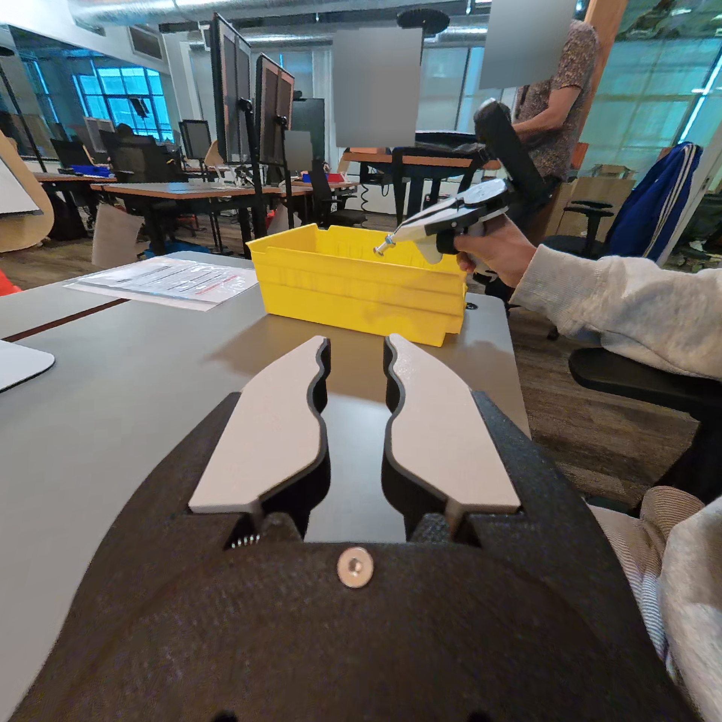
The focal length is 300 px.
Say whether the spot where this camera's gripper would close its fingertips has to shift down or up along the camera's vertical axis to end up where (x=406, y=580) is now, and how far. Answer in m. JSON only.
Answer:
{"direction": "down", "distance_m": 0.044}

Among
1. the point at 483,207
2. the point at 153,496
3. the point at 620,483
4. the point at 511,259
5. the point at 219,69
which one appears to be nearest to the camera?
the point at 153,496

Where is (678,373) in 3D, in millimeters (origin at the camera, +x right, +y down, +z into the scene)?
(315, 13, 300)

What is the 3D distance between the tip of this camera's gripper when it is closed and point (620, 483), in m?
1.447

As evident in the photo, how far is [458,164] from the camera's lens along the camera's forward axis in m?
1.393

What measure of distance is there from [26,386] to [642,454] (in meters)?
1.799

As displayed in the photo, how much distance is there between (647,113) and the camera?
4.353 meters

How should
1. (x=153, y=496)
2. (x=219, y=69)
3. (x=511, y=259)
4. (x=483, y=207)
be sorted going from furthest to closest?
(x=219, y=69) > (x=511, y=259) > (x=483, y=207) > (x=153, y=496)

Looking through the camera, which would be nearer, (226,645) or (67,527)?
(226,645)

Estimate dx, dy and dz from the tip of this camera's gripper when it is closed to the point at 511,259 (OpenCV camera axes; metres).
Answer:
(0.187, -0.116, 0.229)

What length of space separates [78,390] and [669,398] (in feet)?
1.838

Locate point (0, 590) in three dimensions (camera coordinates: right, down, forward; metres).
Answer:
(-0.188, 0.120, 0.159)

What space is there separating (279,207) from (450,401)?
11.408ft

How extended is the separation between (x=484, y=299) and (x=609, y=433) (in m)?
1.238

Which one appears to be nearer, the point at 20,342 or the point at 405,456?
the point at 405,456

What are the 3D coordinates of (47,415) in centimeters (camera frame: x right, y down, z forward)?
(-27.4, 4.8, 26.5)

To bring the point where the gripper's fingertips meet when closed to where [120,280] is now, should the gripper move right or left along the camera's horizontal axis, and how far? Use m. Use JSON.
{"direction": "left", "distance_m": 0.435}

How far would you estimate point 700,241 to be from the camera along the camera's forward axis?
4224 millimetres

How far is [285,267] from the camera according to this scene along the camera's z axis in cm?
40.0

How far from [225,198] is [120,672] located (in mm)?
2824

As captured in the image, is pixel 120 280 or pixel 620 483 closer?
pixel 120 280

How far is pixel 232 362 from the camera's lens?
1.147ft

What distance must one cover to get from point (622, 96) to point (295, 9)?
4.799 meters

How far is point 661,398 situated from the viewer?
0.281 meters

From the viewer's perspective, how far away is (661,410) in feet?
4.922

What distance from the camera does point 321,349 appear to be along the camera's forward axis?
0.116 m

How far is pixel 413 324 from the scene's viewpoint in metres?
0.392
